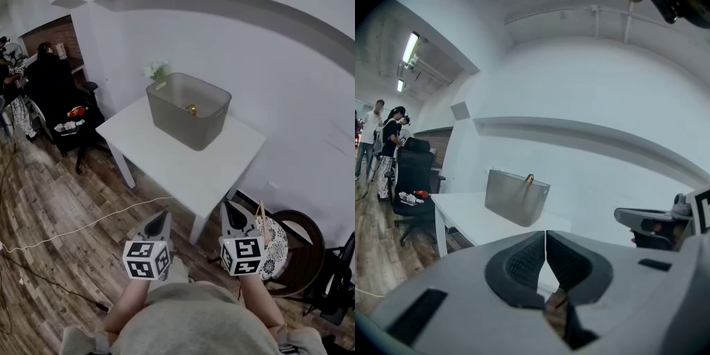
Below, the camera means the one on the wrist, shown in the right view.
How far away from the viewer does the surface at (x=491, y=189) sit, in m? 0.590 m.
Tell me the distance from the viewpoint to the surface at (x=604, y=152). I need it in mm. 688 mm.
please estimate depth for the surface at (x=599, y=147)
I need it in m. 0.706 m.
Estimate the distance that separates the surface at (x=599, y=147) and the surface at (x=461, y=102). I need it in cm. 151.8 cm.
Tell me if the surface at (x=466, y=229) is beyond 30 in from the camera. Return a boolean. False
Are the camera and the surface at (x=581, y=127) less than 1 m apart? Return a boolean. True
